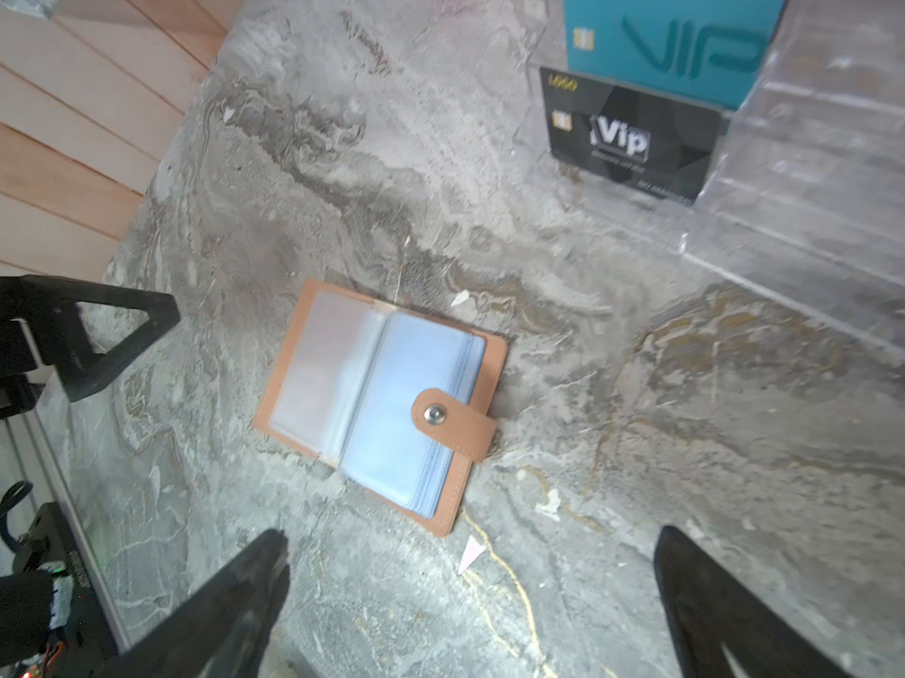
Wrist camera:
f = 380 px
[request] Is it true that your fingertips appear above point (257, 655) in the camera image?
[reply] Yep.
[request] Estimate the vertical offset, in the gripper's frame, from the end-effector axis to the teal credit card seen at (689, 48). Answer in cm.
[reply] It's 11.6 centimeters up.
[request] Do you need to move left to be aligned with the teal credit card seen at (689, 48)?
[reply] Nope.
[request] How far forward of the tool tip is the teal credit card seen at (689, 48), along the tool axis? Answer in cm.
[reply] Looks like 12.1 centimeters.
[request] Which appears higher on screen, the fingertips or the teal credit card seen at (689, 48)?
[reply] In the frame, the teal credit card seen at (689, 48) appears higher than the fingertips.
